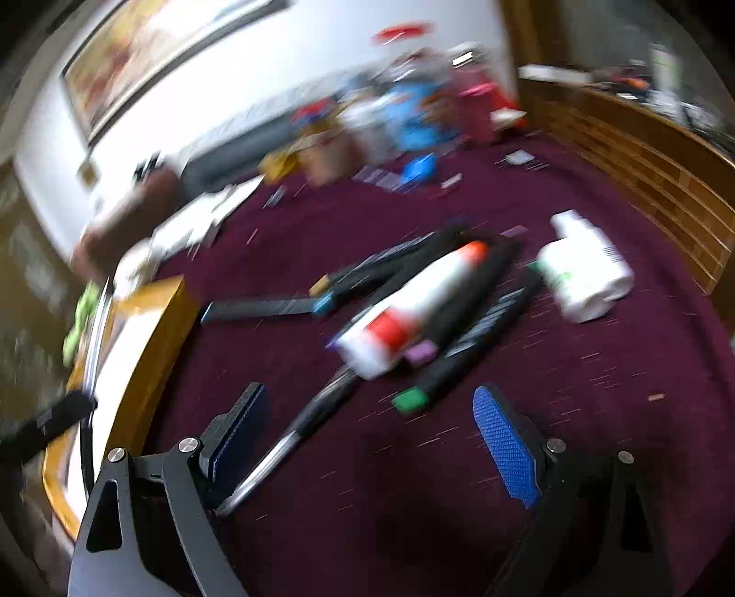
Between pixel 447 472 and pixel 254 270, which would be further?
pixel 254 270

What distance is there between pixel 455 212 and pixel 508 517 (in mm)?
271

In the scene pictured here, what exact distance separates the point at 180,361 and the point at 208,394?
0.072 m

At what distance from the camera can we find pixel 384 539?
108 millimetres

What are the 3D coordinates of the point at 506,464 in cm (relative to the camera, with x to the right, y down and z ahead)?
(4.5, 5.1, 7.6)

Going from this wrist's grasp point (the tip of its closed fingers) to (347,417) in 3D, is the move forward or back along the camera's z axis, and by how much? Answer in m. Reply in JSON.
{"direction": "forward", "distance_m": 0.033}

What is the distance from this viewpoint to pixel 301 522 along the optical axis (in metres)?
0.122

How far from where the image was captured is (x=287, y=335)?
0.222m

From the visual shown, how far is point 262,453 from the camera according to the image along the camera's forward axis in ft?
0.517

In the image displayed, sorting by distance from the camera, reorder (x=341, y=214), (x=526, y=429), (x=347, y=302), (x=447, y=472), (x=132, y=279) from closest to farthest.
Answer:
1. (x=526, y=429)
2. (x=447, y=472)
3. (x=347, y=302)
4. (x=341, y=214)
5. (x=132, y=279)

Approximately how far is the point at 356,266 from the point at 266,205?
0.298 metres

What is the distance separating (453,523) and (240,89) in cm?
194.7

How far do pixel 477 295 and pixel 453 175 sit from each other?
0.230 metres

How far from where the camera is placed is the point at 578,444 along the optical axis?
4.29 inches

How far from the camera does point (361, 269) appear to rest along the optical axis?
22.9cm

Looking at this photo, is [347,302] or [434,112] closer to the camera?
[347,302]

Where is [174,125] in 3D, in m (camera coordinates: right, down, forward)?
(-1.285, -1.224, 1.225)

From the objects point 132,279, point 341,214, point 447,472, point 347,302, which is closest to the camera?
point 447,472

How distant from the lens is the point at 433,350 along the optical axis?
0.163 meters

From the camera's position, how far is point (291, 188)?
18.21 inches

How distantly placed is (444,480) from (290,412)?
106 mm

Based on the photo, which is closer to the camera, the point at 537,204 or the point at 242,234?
the point at 537,204

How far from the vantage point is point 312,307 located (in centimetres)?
22.4

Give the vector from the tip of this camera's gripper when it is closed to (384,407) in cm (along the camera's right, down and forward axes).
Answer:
(0.8, 2.1, 3.2)

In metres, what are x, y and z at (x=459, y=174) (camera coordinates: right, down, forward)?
(0.120, -0.181, 0.331)

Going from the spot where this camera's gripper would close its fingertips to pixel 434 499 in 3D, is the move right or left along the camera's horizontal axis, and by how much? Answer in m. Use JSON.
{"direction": "right", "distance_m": 0.032}

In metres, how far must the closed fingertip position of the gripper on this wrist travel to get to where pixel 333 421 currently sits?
0.051
